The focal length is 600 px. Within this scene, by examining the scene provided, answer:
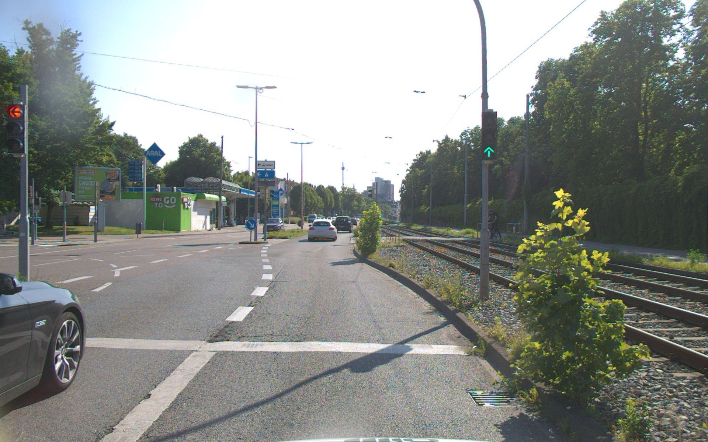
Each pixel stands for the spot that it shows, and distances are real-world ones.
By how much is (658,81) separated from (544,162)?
47.1 ft

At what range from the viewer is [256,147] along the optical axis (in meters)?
34.6

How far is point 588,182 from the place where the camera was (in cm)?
3678

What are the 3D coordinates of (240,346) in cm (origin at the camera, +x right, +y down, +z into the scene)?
(-144, 148, 716)

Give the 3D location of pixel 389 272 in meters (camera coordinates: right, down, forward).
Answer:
(0.83, 1.45, 16.37)

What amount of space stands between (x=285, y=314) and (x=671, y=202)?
22682mm

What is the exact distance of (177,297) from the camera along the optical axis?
37.0 feet

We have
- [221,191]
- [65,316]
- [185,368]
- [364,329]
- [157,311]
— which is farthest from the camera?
[221,191]

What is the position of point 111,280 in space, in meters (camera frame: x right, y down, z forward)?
(-5.86, 1.43, 14.09)

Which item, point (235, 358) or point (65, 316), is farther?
point (235, 358)

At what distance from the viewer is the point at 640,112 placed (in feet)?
119

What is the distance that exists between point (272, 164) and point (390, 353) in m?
30.8

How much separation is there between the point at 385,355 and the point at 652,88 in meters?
37.0

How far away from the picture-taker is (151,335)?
25.3 feet

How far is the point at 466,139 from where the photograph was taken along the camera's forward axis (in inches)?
2849

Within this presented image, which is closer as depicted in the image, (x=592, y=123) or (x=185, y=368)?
(x=185, y=368)

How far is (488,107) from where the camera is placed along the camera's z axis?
34.7 ft

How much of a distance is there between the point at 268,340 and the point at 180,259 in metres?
15.4

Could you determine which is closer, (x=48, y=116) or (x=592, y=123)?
(x=592, y=123)

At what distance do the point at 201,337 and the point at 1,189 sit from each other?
44206mm

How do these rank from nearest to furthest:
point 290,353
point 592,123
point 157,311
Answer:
point 290,353
point 157,311
point 592,123

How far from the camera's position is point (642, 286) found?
1367cm

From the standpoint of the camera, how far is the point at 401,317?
31.0 feet
